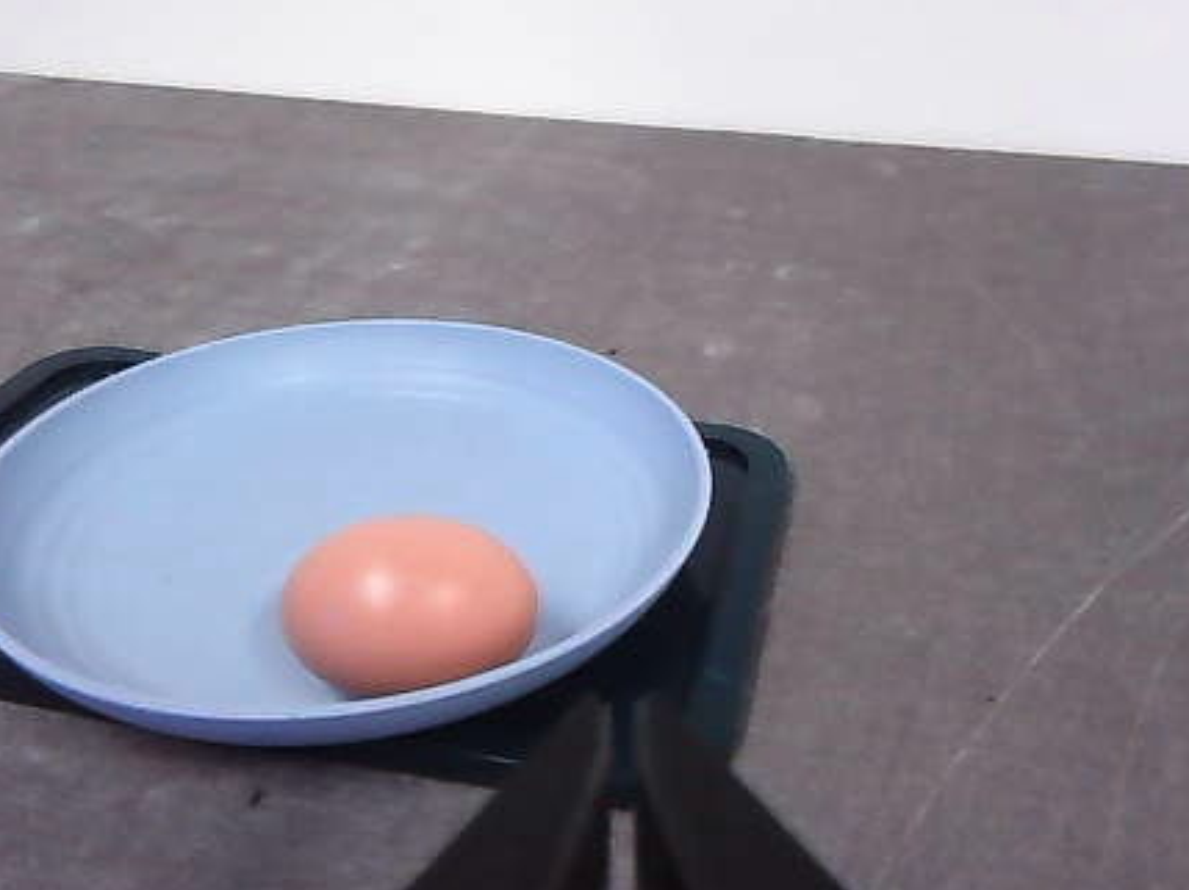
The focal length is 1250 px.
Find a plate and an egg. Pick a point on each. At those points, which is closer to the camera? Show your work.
Plate: pixel (128, 539), depth ≈ 35.3 cm
Egg: pixel (400, 603), depth ≈ 28.2 cm
Compare the depths: 28.2 < 35.3
Closer to the camera: egg
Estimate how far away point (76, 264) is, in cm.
54.5
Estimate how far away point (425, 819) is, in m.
0.281
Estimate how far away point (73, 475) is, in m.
0.363
